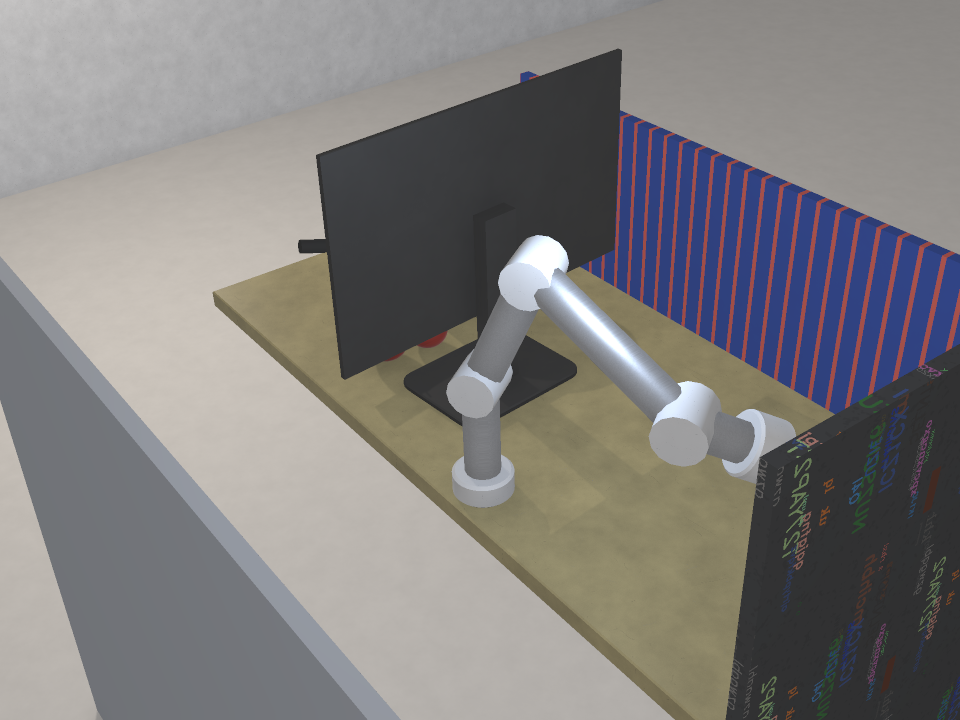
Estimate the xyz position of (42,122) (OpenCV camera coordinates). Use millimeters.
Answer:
(-1530, -830, 4136)

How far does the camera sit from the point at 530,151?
5.261 ft

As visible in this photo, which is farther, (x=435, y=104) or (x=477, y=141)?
(x=435, y=104)

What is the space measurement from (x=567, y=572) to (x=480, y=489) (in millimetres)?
160

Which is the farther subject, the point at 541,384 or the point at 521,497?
the point at 541,384

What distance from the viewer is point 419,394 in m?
1.71

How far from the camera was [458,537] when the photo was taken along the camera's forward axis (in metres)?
2.63

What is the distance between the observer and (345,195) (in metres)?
1.42

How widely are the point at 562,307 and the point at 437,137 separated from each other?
1.078 feet

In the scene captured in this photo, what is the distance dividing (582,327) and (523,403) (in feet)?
1.42

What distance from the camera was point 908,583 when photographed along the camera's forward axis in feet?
4.06

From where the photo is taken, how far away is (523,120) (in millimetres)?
1570

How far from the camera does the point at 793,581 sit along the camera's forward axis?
3.518ft

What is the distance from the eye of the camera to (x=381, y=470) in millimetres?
2834

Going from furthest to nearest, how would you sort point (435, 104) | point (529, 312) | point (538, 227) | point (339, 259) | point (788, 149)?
point (435, 104)
point (788, 149)
point (538, 227)
point (339, 259)
point (529, 312)

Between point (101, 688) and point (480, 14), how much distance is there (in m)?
3.76

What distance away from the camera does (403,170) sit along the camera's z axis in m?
1.47

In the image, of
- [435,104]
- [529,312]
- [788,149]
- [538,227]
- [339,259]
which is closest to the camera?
[529,312]

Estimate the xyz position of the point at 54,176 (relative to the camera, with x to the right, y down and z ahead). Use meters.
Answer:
(-1.528, -0.659, 4.246)

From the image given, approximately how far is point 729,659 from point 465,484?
0.40m

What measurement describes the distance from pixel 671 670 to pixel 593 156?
2.475 feet

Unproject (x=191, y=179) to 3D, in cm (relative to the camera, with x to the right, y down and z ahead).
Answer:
(-103.5, -64.8, 424.3)

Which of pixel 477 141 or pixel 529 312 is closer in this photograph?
pixel 529 312
